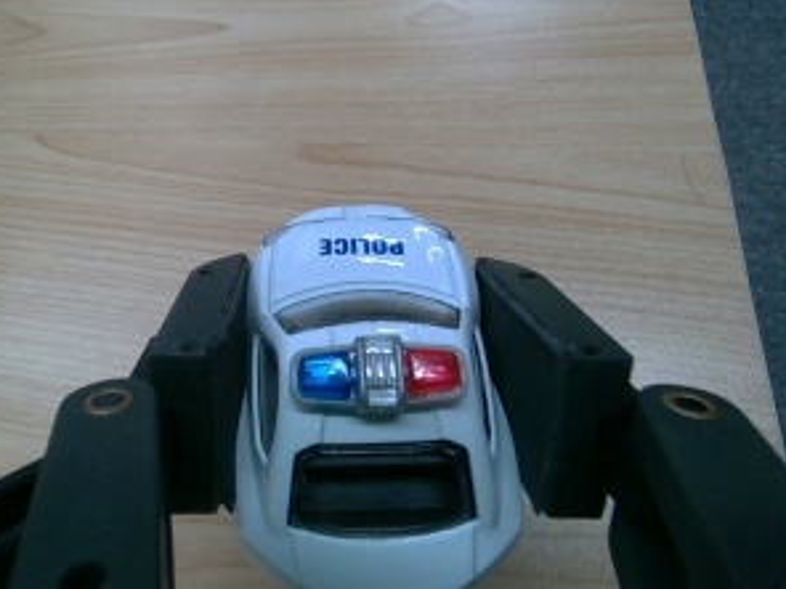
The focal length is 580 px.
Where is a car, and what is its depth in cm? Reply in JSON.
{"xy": [378, 481], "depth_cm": 7.5}
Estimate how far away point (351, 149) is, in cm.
17.2
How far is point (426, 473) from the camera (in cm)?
7.5
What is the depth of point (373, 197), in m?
0.16
